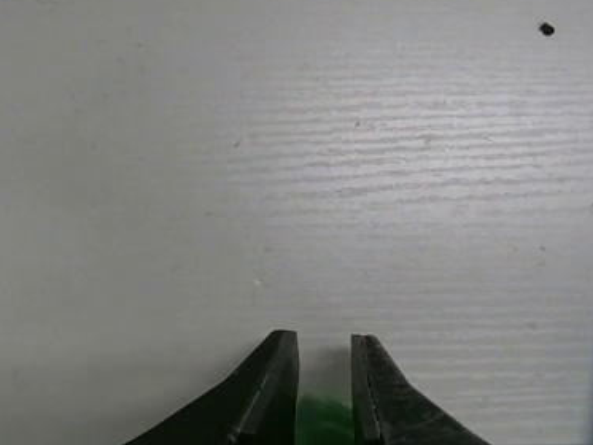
Q: Along the viewing direction, how far away is pixel <313, 65>? Round it.
A: I'd say 16 centimeters.
Q: Say the depth of pixel <21, 115>. Round it.
A: The depth is 16 centimeters.
Q: What's the z-distance of pixel <352, 121> from the camera? Round it.
A: Estimated at 16 centimeters.
Q: Please tell me the depth of pixel <24, 361> as seen from the camera. Round it.
A: Maybe 16 centimeters.
